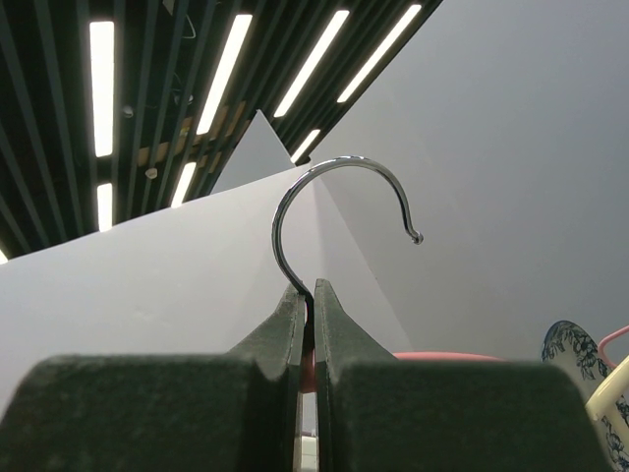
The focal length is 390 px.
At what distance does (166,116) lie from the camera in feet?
9.06

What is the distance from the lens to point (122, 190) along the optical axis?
130.16 inches

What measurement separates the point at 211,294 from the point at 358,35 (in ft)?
8.91

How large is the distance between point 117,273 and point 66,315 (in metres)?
0.14

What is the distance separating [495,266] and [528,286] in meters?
0.08

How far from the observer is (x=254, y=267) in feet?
3.52

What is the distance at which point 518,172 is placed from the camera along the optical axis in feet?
2.57

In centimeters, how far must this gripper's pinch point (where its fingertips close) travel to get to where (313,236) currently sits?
103.4

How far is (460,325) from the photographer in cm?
103.4

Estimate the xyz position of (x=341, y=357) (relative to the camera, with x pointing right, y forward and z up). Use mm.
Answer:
(5, 77, -23)

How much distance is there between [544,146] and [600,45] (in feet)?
0.58

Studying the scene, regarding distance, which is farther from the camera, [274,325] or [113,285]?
[113,285]

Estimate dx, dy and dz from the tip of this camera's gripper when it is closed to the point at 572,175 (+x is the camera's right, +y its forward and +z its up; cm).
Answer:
(47.9, 56.0, 13.9)

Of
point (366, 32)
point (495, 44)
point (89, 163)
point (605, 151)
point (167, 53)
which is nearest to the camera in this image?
point (605, 151)

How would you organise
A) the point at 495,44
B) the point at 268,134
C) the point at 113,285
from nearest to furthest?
the point at 495,44 < the point at 113,285 < the point at 268,134

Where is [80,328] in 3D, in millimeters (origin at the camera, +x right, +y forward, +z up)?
(-523, 852, -197)

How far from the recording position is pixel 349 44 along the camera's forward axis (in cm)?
305.4

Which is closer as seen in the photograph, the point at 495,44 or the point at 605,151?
the point at 605,151

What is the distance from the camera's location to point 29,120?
6.717 feet

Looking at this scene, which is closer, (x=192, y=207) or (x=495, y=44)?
(x=495, y=44)

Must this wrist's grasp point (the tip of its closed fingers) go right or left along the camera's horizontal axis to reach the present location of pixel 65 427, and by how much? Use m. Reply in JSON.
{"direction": "left", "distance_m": 0.019}

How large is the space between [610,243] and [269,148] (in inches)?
41.03

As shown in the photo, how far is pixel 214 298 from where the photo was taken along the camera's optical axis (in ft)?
3.28

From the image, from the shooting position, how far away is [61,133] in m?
2.26

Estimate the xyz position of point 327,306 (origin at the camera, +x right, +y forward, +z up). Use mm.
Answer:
(4, 113, -19)

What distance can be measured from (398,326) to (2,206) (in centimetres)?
294.3

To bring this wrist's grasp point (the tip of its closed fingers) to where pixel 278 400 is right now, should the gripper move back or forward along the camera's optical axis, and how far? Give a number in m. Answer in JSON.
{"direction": "back", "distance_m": 0.102}
